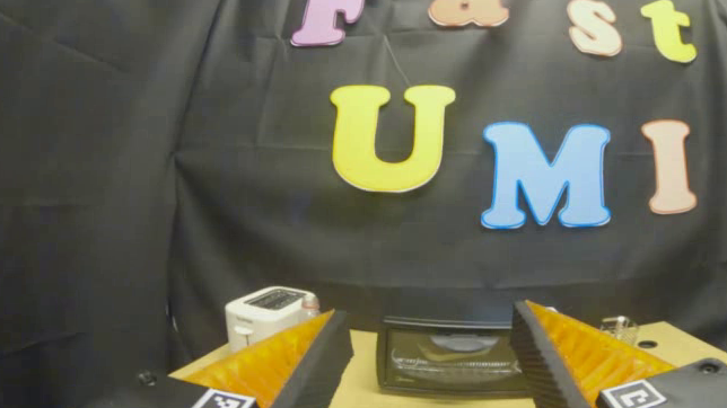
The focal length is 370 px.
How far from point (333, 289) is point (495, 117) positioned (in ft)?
2.270

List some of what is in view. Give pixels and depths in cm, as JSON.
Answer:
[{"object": "oven", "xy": [455, 355], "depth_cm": 58.5}]

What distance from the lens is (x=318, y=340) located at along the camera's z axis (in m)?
0.126

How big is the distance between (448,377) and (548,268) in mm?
441

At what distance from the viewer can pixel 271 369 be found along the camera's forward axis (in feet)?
0.351

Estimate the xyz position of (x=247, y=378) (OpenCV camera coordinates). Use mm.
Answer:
(-39, 64, 99)

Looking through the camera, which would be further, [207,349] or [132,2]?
[207,349]

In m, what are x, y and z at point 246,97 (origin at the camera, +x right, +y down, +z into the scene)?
(-0.379, -0.364, 1.052)

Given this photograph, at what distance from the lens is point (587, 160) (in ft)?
2.703

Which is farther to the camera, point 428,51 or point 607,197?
point 428,51

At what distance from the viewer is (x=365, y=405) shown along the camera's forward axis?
593 mm

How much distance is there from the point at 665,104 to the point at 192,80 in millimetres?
1535

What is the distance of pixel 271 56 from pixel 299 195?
52.6cm

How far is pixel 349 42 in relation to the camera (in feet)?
3.305

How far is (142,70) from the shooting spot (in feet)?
2.835

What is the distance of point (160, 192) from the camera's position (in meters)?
0.970

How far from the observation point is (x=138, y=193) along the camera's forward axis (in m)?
0.891

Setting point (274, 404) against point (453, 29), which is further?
point (453, 29)
